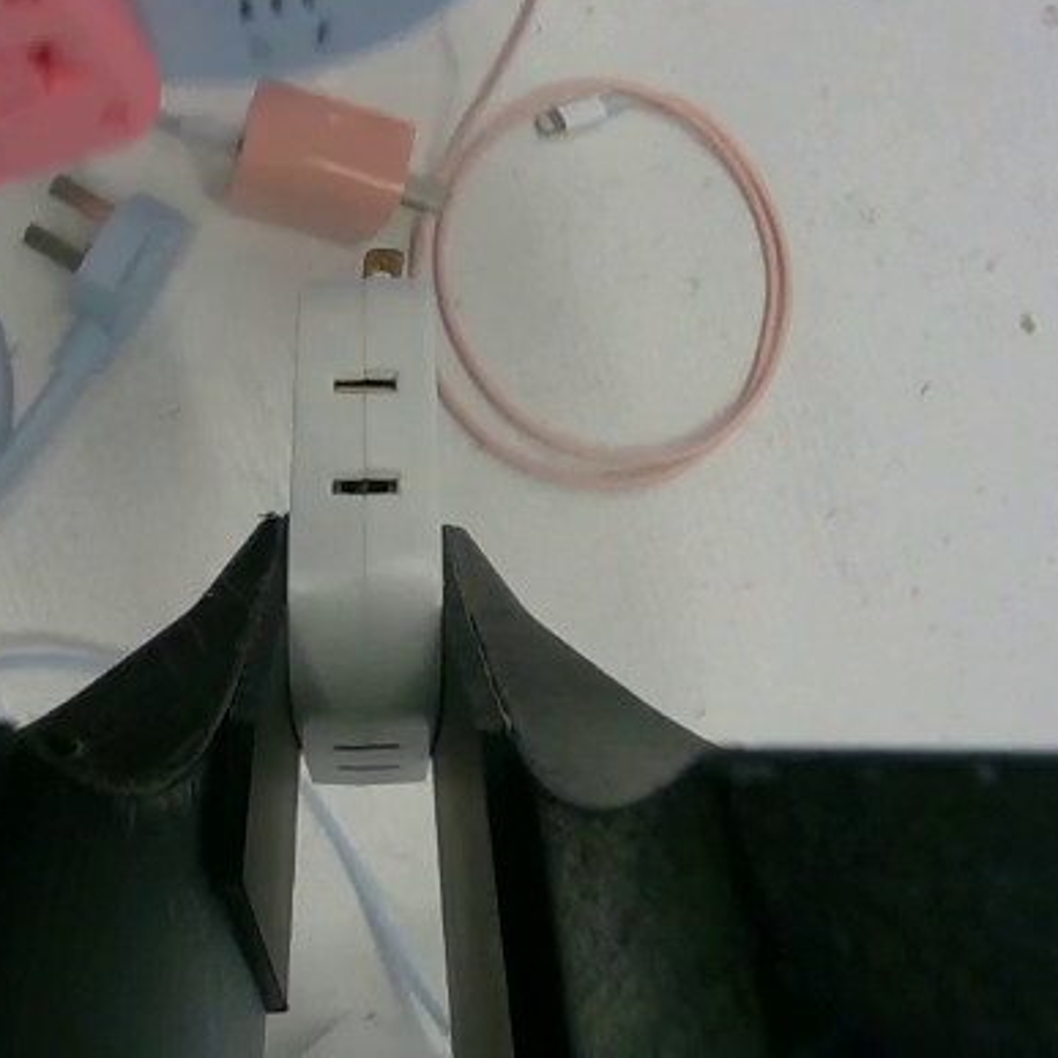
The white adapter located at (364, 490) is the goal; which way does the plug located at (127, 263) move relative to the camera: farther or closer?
closer
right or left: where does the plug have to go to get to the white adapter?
right
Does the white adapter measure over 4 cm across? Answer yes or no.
no
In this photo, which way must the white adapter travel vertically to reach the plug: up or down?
up
